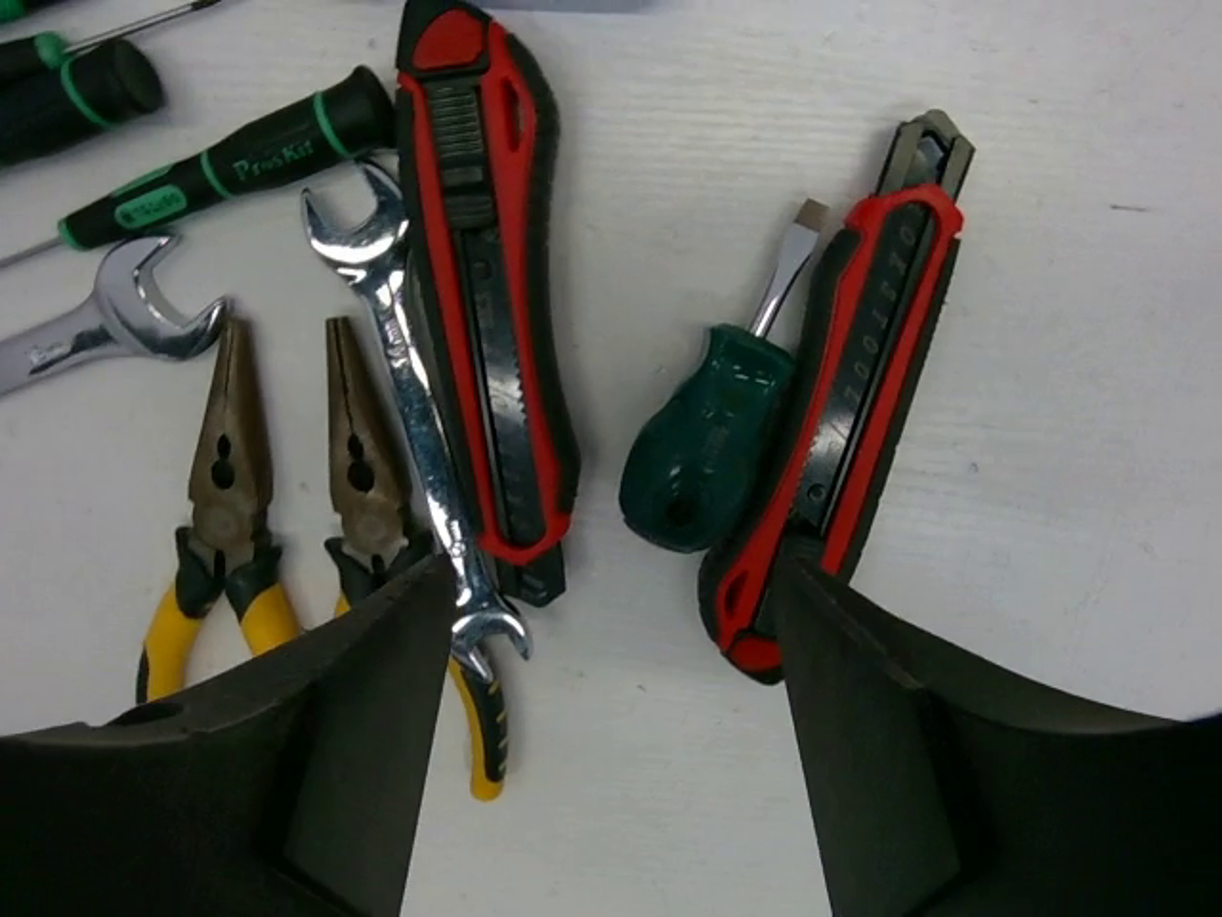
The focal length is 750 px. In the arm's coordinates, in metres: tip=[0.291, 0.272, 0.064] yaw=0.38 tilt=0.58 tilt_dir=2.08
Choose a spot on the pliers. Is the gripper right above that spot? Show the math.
Pliers: pixel (379, 543)
Where the gripper would land: (628, 500)
Gap right in the image ≈ -0.074 m
Gap up in the image ≈ -0.019 m
Image right, in the arm's axes = (cos(yaw), sin(yaw)) = (cos(0.38), sin(0.38)) = (0.929, 0.371)
Image up, in the arm's axes = (-sin(yaw), cos(yaw)) = (-0.371, 0.929)
Move = gap right × image right + gap up × image up = -0.074 × (0.929, 0.371) + (-0.019) × (-0.371, 0.929) = (-0.062, -0.045) m
New position = tip + move = (0.291, 0.272) + (-0.062, -0.045) = (0.229, 0.227) m
Length of the move = √((-0.062)² + (-0.045)²) = 0.077 m
Lined up (within 0.02 m)? 0.077 ≥ 0.02, so no
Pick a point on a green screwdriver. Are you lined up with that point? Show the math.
Green screwdriver: pixel (694, 459)
Where the gripper would land: (628, 500)
Gap right in the image ≈ 0.017 m
Gap up in the image ≈ 0.013 m
Image right, in the arm's axes = (cos(yaw), sin(yaw)) = (cos(0.38), sin(0.38)) = (0.929, 0.371)
Image up, in the arm's axes = (-sin(yaw), cos(yaw)) = (-0.371, 0.929)
Move = gap right × image right + gap up × image up = 0.017 × (0.929, 0.371) + 0.013 × (-0.371, 0.929) = (0.011, 0.018) m
New position = tip + move = (0.291, 0.272) + (0.011, 0.018) = (0.302, 0.290) m
Length of the move = √(0.011² + 0.018²) = 0.021 m
Lined up (within 0.02 m)? 0.021 ≥ 0.02, so no
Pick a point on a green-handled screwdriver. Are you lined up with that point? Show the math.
Green-handled screwdriver: pixel (329, 128)
Where the gripper would land: (628, 500)
Gap right in the image ≈ -0.074 m
Gap up in the image ≈ 0.093 m
Image right, in the arm's axes = (cos(yaw), sin(yaw)) = (cos(0.38), sin(0.38)) = (0.929, 0.371)
Image up, in the arm's axes = (-sin(yaw), cos(yaw)) = (-0.371, 0.929)
Move = gap right × image right + gap up × image up = -0.074 × (0.929, 0.371) + 0.093 × (-0.371, 0.929) = (-0.103, 0.059) m
New position = tip + move = (0.291, 0.272) + (-0.103, 0.059) = (0.188, 0.331) m
Length of the move = √((-0.103)² + 0.059²) = 0.119 m
Lined up (within 0.02 m)? 0.119 ≥ 0.02, so no
